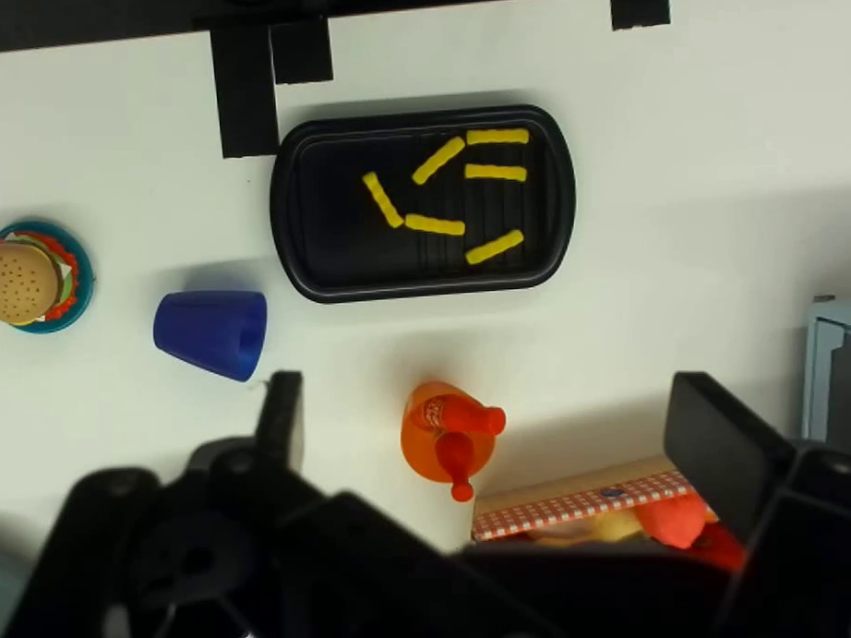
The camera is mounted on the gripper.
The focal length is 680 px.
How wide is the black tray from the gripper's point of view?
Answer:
Somewhere near 15.2 centimeters.
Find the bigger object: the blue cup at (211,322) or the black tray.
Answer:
bigger is the black tray
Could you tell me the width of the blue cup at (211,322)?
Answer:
6.6 centimeters, roughly.
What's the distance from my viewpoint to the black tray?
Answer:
Roughly 59.8 centimeters.
